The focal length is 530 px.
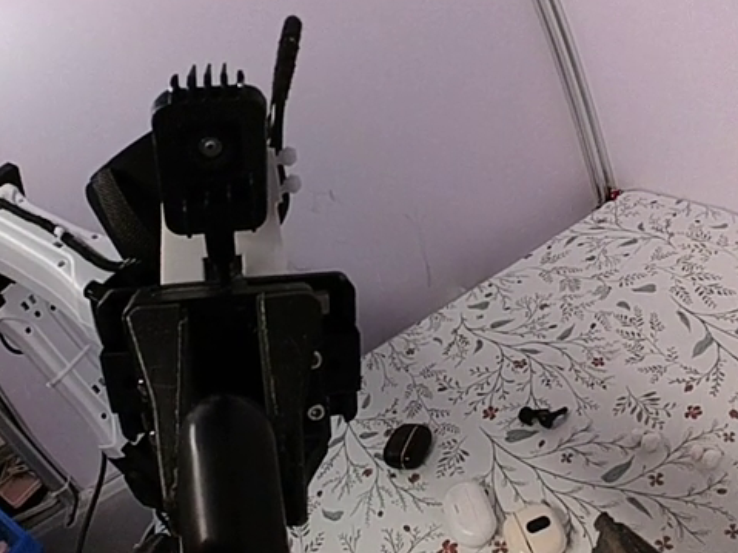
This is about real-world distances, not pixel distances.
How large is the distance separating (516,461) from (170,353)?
0.386 m

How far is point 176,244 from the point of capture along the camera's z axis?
0.192 meters

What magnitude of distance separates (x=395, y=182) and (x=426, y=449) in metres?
0.391

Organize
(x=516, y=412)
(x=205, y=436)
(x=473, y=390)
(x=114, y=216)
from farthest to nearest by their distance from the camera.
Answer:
(x=473, y=390) > (x=516, y=412) > (x=114, y=216) > (x=205, y=436)

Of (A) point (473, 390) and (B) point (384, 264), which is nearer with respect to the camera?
(A) point (473, 390)

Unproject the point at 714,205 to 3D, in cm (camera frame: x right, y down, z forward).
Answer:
(49.9, -10.7, 64.5)

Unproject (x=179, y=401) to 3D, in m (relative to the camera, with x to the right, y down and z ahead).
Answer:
(-0.053, 0.034, 0.137)

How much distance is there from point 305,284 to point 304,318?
0.079 ft

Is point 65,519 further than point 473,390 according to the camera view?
Yes

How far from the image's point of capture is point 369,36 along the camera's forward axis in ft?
2.210

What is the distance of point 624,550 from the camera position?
0.255 feet

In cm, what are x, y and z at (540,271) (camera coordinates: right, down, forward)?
(24.0, -0.7, 71.1)

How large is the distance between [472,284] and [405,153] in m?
0.241

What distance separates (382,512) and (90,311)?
323 millimetres

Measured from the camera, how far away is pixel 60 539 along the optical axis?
61.5 cm

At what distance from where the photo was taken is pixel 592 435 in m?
0.435

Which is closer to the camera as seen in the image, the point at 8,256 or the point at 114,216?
the point at 114,216

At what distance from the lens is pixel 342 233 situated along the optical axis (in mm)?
740

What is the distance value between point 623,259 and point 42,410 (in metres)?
0.848

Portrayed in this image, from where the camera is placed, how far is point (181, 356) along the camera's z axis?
6.00 inches

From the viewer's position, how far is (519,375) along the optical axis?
552mm

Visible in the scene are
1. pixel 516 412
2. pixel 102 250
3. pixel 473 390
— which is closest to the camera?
pixel 102 250

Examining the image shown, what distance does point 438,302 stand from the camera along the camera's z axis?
0.823 m
